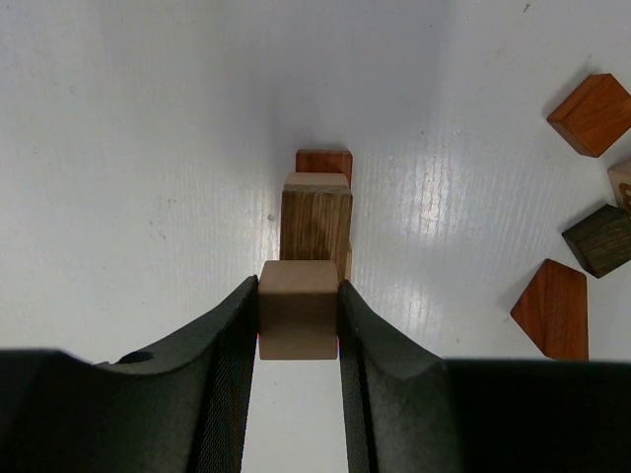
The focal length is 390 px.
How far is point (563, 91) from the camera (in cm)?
19.8
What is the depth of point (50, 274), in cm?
24.3
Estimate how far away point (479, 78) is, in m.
0.197
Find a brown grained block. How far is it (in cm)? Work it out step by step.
Pixel: (297, 290)
Edge pixels: (298, 261), (298, 359)
Size in pixels = 359 - 261 = 98 px
True size ≈ 3.7 cm
Distance = focal length · true size / size in pixels = 390 · 3.7 / 98 = 14.7 cm
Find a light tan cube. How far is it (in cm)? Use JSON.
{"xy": [621, 171], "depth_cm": 20.3}
